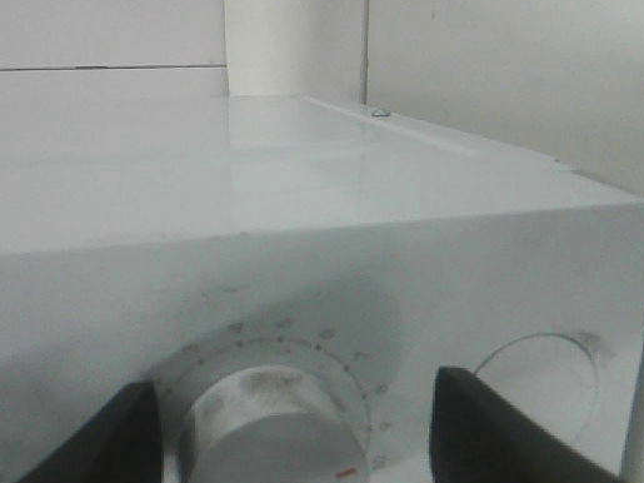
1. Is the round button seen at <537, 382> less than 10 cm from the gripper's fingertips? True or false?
True
